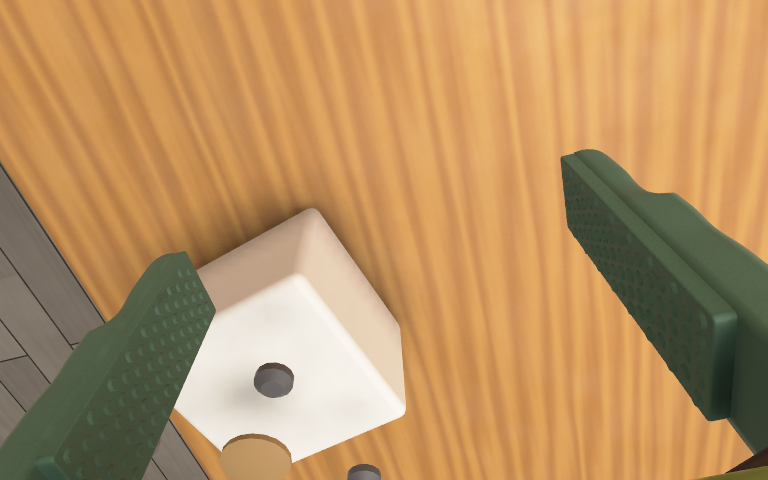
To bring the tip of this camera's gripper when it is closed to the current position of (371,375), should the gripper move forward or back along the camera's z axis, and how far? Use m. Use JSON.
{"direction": "forward", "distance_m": 0.156}

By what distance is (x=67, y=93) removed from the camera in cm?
31.0

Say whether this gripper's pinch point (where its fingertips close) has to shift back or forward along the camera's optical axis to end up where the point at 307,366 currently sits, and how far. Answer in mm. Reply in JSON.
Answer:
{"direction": "forward", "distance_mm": 151}

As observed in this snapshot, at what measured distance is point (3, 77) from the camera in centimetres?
30.5

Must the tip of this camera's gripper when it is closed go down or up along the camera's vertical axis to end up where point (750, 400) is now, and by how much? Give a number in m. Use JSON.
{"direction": "down", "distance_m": 0.024}

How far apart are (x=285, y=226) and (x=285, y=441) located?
135 mm

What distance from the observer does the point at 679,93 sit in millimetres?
317

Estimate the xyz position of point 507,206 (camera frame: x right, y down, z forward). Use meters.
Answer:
(0.083, -0.023, 0.351)

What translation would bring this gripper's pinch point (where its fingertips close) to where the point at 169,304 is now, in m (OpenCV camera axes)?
(-0.051, 0.016, -0.016)

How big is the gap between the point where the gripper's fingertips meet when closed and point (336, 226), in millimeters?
212

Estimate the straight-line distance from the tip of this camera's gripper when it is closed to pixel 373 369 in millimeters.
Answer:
174

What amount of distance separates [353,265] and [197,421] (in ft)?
0.45

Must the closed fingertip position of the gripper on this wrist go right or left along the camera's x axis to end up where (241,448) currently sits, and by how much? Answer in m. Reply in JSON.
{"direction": "left", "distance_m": 0.068}

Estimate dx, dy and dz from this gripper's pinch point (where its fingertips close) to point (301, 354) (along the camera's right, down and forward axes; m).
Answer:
(-0.044, 0.064, 0.146)

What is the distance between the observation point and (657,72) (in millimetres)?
311

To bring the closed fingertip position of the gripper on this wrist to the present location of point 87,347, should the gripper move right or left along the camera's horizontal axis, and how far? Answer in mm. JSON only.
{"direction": "left", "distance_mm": 61}

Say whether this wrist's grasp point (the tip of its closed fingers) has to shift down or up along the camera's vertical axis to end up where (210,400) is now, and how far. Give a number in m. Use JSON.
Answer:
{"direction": "down", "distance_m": 0.095}

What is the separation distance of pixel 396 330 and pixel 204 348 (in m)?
0.14

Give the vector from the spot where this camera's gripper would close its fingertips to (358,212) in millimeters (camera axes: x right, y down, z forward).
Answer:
(-15, -18, 205)

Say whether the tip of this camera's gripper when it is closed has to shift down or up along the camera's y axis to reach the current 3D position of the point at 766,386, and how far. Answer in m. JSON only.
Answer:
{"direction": "down", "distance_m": 0.020}
